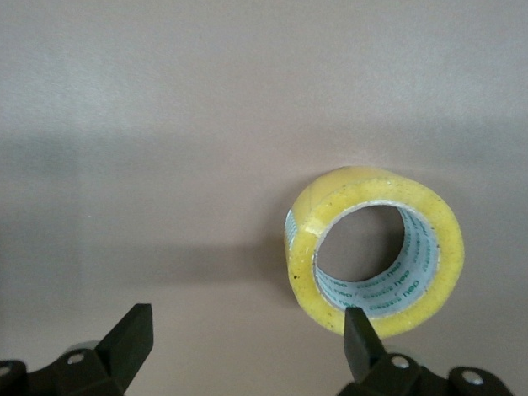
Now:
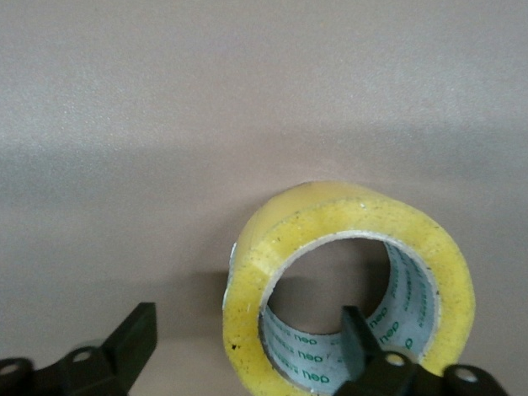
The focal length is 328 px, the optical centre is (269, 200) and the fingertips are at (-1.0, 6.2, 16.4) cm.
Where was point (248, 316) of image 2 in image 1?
[306, 256]
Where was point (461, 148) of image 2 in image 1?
[463, 144]
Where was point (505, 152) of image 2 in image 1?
[498, 148]
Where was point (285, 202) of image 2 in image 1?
[331, 179]
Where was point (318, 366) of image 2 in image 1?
[349, 299]
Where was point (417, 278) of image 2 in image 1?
[424, 237]
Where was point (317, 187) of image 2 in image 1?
[353, 170]
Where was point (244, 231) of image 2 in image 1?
[299, 200]
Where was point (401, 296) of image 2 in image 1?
[411, 252]
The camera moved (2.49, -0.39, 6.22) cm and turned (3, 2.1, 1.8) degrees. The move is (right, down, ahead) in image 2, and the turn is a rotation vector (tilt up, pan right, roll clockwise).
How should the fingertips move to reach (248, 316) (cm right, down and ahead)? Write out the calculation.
In image 1: (306, 256)
Lens distortion: small
Corrected for the turn = (306, 256) rotated by (-3, -2.1, -1.8) degrees = (296, 273)
Shift in x = 296 - 248 = 48 px
Pixels from centre = 296 - 269 = 27 px
Depth = (focal length * move right - pixels from centre * move ahead) / shift = (328 * 2.49 - 27 * 6.22) / 48 = (816.72 - 167.94) / 48 = 648.78 / 48 = 13.5 cm
Right of the camera = (x - centre x) * depth / focal length = (248 - 269) * 13.5 / 328 = -0.9 cm
Down from the camera = (y - centre y) * depth / focal length = (316 - 200) * 13.5 / 328 = 4.8 cm
Offset = (right, down, depth) - fingertips = (-0.9, 4.8, 13.5) - (-1.0, 6.2, 16.4) = (0.1, -1.4, -2.9) cm
If I closed now, would that point be between the fingertips? maybe
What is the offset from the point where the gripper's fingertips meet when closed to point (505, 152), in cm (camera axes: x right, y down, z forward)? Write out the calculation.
In image 1: (498, 148)
Lens distortion: small
Corrected for the turn = (498, 148) rotated by (-3, -2.1, -1.8) degrees = (478, 160)
Shift in x = 478 - 505 = -27 px
Pixels from centre = 478 - 269 = 209 px
Depth = (focal length * move right - pixels from centre * move ahead) / shift = (328 * 2.49 - 209 * 6.22) / (-27) = (816.72 - 1299.98) / (-27) = -483.26 / (-27) = 17.9 cm
Right of the camera: about 13.1 cm
Down from the camera: about -2.7 cm
Offset = (right, down, depth) - fingertips = (13.1, -2.7, 17.9) - (-1.0, 6.2, 16.4) = (14.1, -8.9, 1.5) cm
If I closed now, would that point be between the fingertips? no
